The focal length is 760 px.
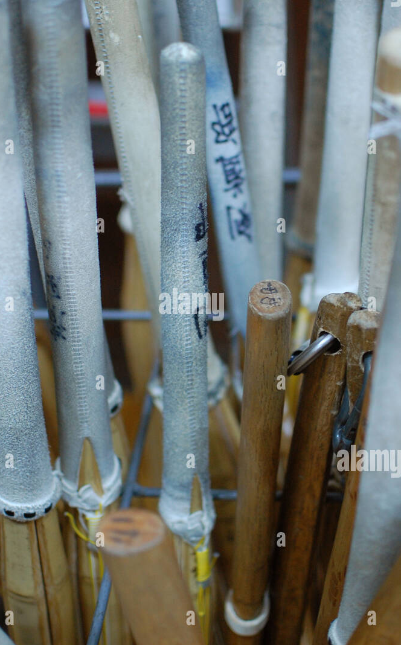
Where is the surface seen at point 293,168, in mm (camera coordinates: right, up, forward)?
(125, 208, 1025)

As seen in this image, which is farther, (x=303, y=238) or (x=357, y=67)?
(x=303, y=238)

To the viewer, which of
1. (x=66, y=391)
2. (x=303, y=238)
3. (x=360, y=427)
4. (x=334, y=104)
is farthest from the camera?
(x=303, y=238)

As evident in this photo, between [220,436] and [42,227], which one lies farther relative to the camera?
[220,436]

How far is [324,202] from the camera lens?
2.46 feet

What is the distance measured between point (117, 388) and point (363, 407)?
285 mm

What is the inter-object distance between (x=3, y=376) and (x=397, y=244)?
11.2 inches

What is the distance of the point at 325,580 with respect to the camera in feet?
1.87

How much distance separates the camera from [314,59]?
2.50 feet

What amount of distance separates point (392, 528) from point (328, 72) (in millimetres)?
472

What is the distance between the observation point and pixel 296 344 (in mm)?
810

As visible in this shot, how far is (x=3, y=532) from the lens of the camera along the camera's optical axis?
0.60m

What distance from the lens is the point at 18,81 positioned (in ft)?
1.56

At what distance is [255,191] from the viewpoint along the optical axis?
76 cm

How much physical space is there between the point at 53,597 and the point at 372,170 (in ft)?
1.37

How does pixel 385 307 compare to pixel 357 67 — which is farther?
pixel 357 67

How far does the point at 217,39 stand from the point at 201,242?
0.20m

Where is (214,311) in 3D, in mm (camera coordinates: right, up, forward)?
(15, 12, 806)

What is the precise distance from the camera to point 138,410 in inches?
44.8

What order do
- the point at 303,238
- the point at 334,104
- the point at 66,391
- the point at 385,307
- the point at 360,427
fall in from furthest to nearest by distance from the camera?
the point at 303,238 > the point at 334,104 > the point at 66,391 > the point at 360,427 > the point at 385,307

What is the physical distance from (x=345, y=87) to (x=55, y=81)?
32 cm

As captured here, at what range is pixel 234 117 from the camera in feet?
2.19

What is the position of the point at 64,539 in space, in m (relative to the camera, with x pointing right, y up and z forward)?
(-0.12, -0.19, 0.65)
